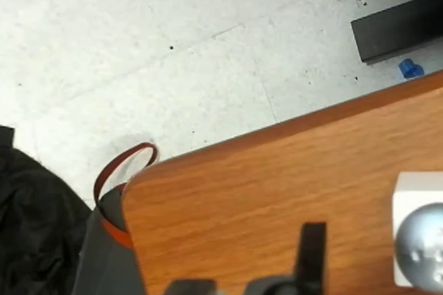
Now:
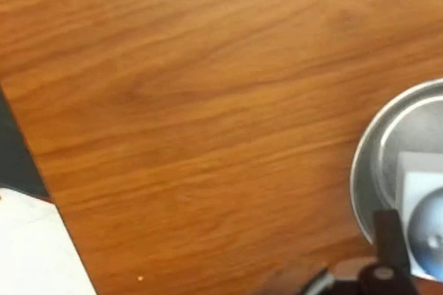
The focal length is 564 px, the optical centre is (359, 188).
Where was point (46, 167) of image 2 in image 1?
out of view
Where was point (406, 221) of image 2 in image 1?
moved
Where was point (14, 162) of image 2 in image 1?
out of view
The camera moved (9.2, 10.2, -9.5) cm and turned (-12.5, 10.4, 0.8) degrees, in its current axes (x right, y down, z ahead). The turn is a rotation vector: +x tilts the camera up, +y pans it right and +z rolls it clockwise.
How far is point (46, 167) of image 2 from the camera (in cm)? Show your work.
Match in image 1: out of view, so can't triangulate
Estimated depth ≈ 35.9 cm
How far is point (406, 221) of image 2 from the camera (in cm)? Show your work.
Match in image 1: it moved, so can't triangulate
Estimated depth ≈ 17.1 cm
